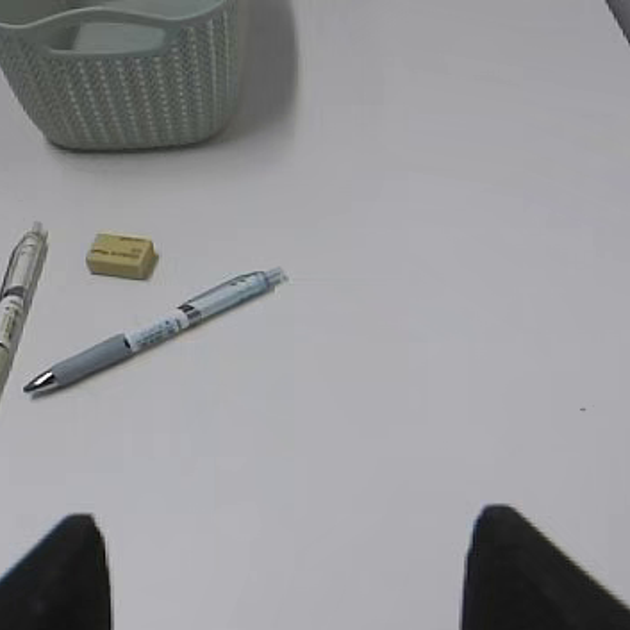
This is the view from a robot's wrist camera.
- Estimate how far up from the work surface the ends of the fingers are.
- 218mm
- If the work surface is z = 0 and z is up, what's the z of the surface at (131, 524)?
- 0mm
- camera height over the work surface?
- 330mm
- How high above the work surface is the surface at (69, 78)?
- 57mm
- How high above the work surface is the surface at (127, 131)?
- 18mm
